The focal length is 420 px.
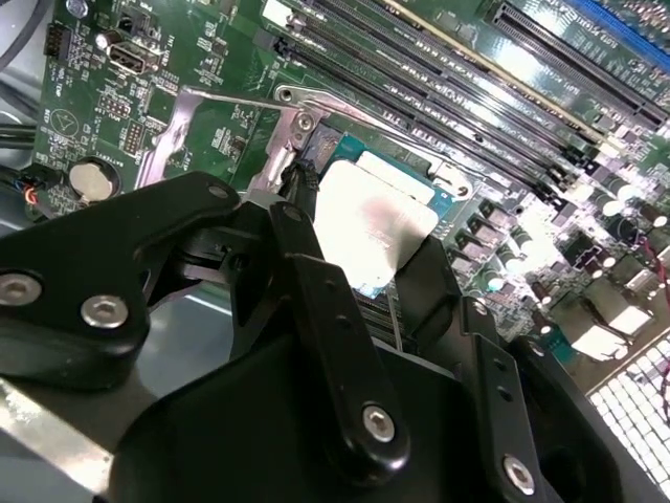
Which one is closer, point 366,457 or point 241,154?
point 366,457

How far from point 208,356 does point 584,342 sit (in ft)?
0.635

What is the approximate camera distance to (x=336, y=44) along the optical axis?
16.7cm

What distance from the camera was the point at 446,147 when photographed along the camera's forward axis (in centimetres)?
19.0

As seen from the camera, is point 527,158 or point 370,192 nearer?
point 370,192

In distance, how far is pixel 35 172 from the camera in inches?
7.57

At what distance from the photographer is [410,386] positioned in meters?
0.085

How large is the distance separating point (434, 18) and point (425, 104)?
33 mm

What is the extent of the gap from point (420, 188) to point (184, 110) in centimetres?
8.4

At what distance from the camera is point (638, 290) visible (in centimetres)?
21.3

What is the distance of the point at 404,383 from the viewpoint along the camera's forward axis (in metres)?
0.085

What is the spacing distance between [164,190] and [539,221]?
18.4cm

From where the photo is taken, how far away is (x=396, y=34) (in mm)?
164

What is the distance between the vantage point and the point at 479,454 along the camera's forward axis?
70 millimetres

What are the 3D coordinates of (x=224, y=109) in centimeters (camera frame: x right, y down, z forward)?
(-4.9, -6.2, 18.4)

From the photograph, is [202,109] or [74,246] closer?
[74,246]

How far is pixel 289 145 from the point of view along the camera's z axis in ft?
0.610

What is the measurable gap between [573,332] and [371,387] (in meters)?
0.195

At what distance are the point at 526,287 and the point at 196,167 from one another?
0.616ft

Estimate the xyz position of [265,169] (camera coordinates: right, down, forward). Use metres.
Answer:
(-0.032, -0.037, 0.193)

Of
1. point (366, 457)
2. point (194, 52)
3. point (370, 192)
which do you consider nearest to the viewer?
point (366, 457)

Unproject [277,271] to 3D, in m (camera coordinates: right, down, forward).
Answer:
(-0.013, 0.005, 0.096)

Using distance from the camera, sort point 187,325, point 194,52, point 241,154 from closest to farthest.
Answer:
point 194,52
point 241,154
point 187,325
